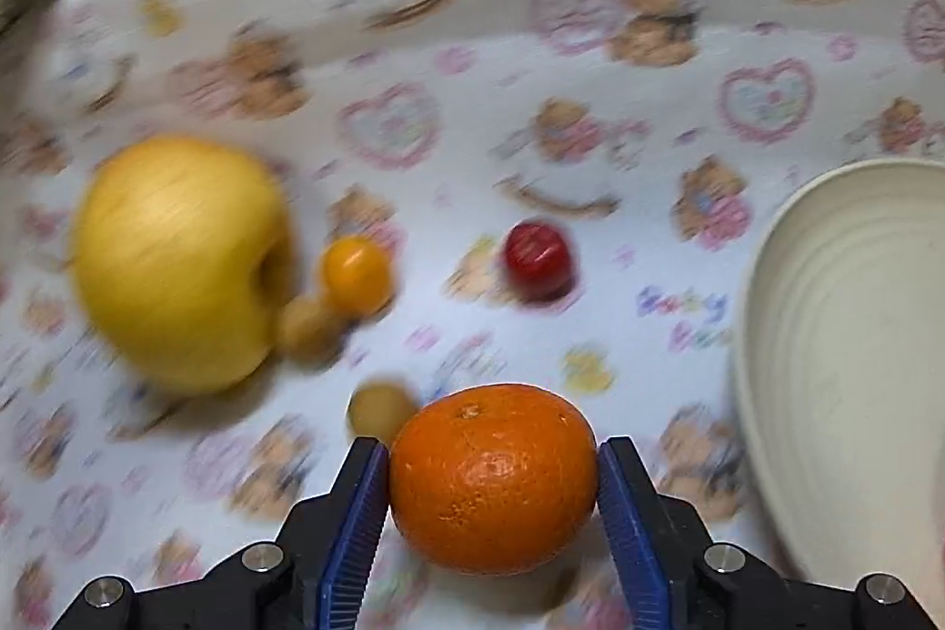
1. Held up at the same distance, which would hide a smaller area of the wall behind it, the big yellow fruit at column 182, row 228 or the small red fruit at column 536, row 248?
The small red fruit.
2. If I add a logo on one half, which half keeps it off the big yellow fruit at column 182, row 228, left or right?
Right.
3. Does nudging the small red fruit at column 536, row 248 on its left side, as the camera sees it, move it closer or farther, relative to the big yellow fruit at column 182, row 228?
Farther.
